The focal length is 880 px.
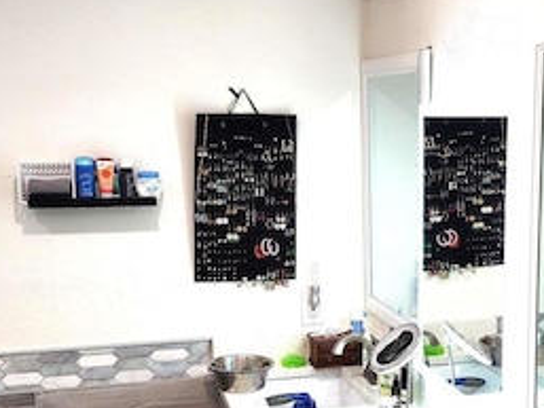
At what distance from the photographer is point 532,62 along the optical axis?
6.47 ft

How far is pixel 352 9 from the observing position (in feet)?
10.7

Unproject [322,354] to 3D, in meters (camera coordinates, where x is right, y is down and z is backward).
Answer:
(0.19, 0.55, -3.20)

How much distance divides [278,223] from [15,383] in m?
1.08

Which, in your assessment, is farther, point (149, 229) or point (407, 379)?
point (149, 229)

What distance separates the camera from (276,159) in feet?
10.5

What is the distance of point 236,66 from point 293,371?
3.66 ft

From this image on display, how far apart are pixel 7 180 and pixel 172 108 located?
606 mm

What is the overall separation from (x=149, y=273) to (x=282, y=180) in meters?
0.58

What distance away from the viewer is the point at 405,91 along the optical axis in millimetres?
2867

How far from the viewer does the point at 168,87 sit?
10.4ft

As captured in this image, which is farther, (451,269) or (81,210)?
(81,210)

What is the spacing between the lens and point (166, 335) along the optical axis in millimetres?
3213

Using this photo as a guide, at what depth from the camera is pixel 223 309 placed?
3240mm

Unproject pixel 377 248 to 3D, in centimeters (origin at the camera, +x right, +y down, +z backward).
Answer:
(39, 16, -319)

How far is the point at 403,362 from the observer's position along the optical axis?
8.36ft

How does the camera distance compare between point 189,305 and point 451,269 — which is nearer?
point 451,269

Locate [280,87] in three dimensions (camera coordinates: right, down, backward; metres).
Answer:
(0.04, -0.41, -3.23)

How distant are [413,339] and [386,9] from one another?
114 centimetres

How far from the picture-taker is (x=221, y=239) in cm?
320

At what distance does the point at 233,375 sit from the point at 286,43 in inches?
47.0
